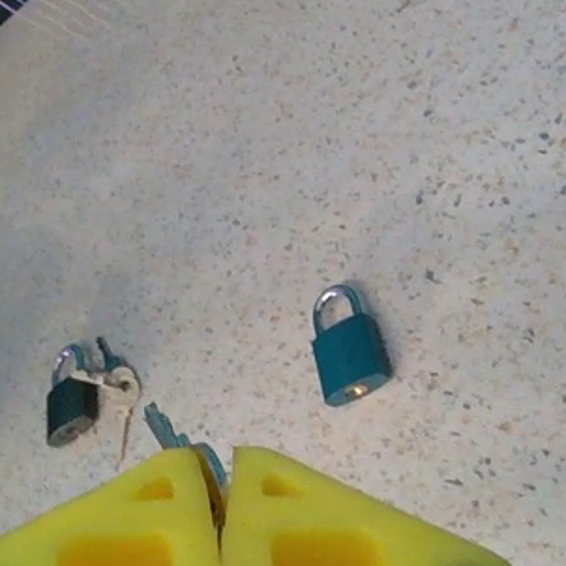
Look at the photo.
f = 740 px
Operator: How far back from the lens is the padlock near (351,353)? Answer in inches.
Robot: Roughly 10 in
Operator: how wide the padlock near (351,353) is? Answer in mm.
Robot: Roughly 25 mm
